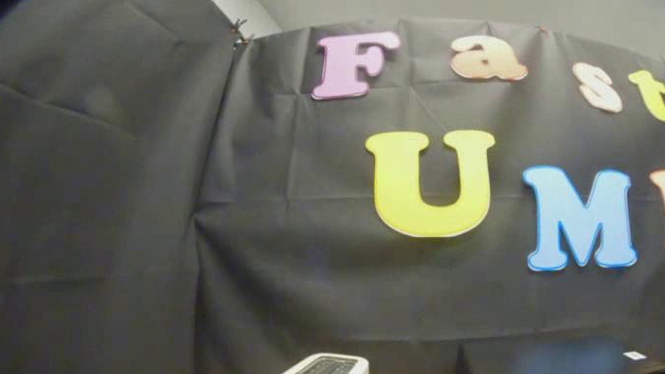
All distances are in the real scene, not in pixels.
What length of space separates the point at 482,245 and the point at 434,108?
0.472m

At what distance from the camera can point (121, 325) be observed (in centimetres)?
51.6

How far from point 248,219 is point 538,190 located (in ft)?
2.639

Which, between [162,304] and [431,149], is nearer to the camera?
[162,304]

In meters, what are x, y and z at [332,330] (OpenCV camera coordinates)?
(-0.006, 0.414, 0.725)

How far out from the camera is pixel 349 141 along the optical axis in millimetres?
898

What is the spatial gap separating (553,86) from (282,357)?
128.0cm

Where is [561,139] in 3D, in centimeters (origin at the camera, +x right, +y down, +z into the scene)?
(66.1, -20.2, 74.3)

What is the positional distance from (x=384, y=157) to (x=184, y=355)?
31.81 inches

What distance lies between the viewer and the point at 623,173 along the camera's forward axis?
2.150 feet

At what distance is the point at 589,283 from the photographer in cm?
58.5

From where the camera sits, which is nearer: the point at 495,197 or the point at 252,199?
the point at 495,197

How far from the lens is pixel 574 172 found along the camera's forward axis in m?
0.704

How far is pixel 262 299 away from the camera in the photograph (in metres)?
0.783

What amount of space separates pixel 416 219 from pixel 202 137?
68.7 cm

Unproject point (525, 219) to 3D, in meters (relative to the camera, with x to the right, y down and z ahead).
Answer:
(0.497, 0.075, 0.698)

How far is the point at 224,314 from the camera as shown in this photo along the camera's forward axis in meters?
0.773

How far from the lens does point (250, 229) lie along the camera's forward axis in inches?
33.26

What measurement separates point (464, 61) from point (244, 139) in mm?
773

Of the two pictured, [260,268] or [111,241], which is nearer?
[111,241]

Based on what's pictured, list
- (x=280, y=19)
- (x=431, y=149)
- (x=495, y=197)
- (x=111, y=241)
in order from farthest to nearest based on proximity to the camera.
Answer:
1. (x=280, y=19)
2. (x=431, y=149)
3. (x=495, y=197)
4. (x=111, y=241)

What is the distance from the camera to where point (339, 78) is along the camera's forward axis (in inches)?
39.84

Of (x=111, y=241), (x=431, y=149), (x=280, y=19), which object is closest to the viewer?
(x=111, y=241)
